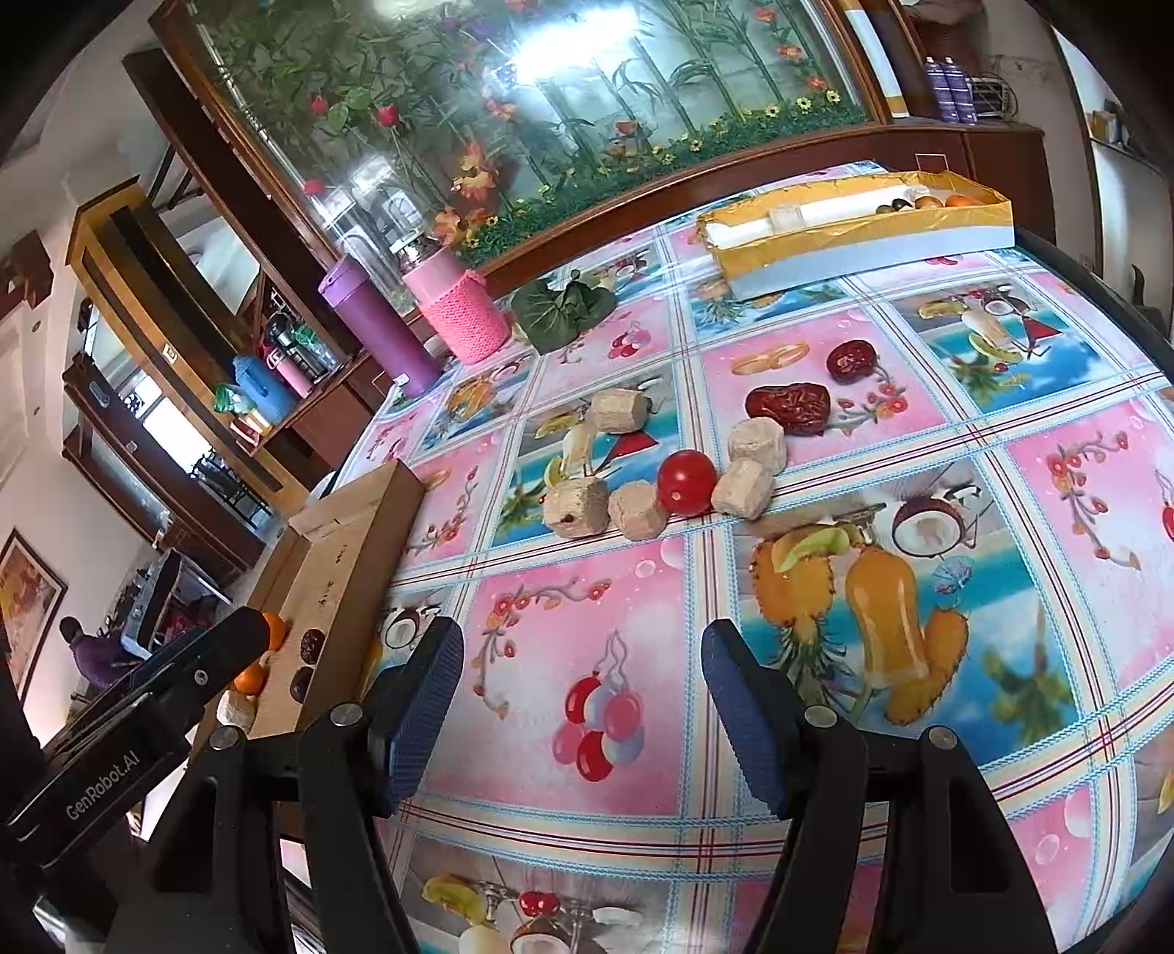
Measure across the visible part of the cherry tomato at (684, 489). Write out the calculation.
Actual size: about 3.2 cm
Opposite edges: (679, 519), (692, 450)
Size in the image = sqrt((692 - 679)^2 + (519 - 450)^2) = 70 px
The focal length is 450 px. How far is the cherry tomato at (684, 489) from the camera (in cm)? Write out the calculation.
Distance from the camera = focal length * actual size / size in the image = 450 * 3.2 / 70 = 20.6 cm
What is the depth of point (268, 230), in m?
1.158
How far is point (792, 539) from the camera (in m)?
0.175
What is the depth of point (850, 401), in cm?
20.3
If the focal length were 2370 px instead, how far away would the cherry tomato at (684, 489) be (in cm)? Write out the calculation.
Distance from the camera = focal length * actual size / size in the image = 2370 * 3.2 / 70 = 108.3 cm
